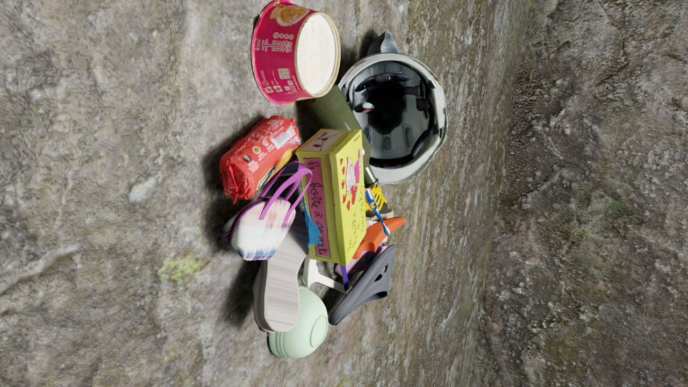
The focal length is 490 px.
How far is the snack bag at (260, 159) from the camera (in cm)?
79.1
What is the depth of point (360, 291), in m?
1.147
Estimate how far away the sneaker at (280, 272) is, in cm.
89.9
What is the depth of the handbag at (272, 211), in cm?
79.3
